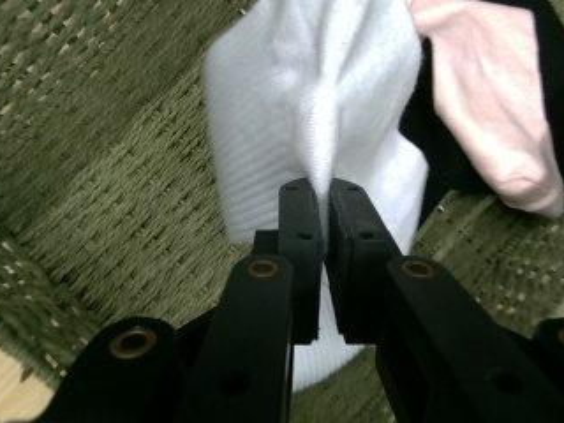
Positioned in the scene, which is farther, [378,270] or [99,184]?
[99,184]

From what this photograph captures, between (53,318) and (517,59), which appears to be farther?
(517,59)

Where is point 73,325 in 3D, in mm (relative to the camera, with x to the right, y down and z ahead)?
(-105, 57, 194)

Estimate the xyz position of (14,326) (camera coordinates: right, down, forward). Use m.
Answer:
(-0.112, 0.048, 0.162)

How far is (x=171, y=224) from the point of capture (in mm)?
222

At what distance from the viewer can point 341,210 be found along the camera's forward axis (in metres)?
0.099

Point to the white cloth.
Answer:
[307,97]

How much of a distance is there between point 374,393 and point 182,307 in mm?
124

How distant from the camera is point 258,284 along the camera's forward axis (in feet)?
0.234

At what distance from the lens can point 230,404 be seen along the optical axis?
0.048m

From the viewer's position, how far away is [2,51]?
0.169m

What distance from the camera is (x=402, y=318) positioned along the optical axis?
68 millimetres

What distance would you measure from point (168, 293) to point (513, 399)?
200 millimetres

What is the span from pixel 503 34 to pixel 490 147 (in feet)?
0.236

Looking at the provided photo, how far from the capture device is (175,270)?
0.222 metres

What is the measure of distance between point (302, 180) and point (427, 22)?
13.3 cm

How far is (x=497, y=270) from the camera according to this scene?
217 mm

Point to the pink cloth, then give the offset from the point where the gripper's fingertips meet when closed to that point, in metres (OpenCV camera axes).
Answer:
[492, 97], offset (0.098, -0.062, 0.086)

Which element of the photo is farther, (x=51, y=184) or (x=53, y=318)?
(x=51, y=184)
